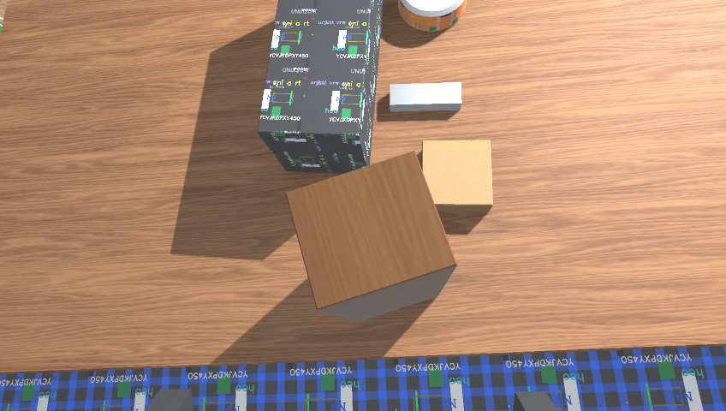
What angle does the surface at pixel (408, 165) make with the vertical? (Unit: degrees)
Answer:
90
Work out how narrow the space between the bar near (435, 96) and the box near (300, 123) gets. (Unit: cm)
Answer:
1.8
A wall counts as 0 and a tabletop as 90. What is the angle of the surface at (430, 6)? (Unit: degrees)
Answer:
90
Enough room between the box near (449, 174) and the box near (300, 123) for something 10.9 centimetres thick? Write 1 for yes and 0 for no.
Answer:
0
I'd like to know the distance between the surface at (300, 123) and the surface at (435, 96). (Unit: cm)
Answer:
17.7
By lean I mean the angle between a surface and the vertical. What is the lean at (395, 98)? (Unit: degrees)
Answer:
90
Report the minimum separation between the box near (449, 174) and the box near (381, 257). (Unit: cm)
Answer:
2.0
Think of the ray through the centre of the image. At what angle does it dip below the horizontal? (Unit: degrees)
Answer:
73
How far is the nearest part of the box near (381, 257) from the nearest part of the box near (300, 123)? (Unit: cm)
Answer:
7.4
